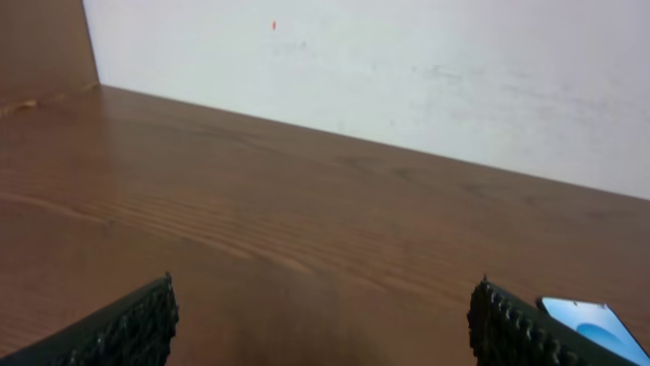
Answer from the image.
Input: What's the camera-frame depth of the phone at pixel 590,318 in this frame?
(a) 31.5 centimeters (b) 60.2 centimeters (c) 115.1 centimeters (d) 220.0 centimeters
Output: a
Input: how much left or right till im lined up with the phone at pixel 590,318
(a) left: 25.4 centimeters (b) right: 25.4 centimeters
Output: b
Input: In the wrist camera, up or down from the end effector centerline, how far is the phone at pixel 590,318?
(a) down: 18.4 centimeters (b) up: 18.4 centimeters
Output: a
